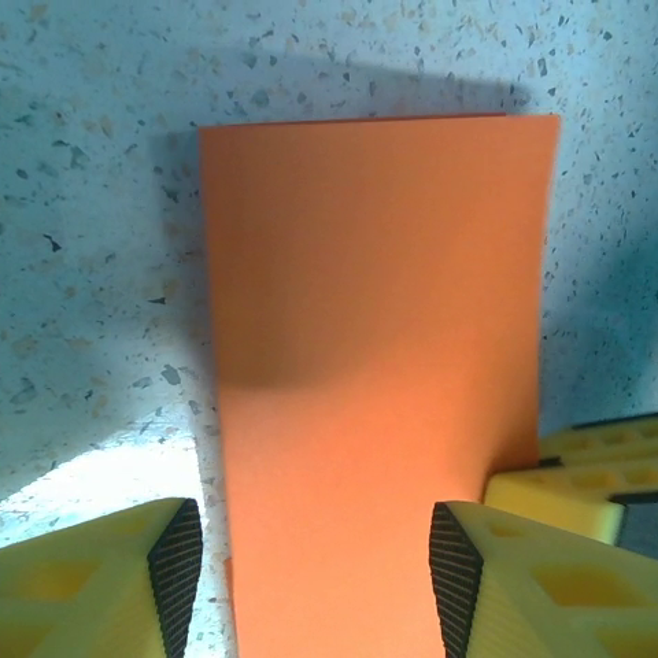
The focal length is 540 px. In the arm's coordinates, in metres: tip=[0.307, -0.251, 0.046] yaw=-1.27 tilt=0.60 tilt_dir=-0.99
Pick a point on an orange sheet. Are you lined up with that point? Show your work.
Orange sheet: pixel (377, 246)
Spot straight below the gripper: (235, 443)
Gap right in the picture ≈ 0.035 m
Gap up in the picture ≈ 0.042 m
Picture right, in the arm's axes = (cos(yaw), sin(yaw)) = (cos(-1.27), sin(-1.27)) = (0.296, -0.955)
Picture up, in the arm's axes = (-sin(yaw), cos(yaw)) = (0.955, 0.296)
Move = gap right × picture right + gap up × picture up = 0.035 × (0.296, -0.955) + 0.042 × (0.955, 0.296) = (0.050, -0.021) m
New position = tip + move = (0.307, -0.251) + (0.050, -0.021) = (0.357, -0.272) m
Distance to move = √(0.050² + (-0.021)²) = 0.054 m
Lined up (within 0.02 m)? 0.054 ≥ 0.02, so no
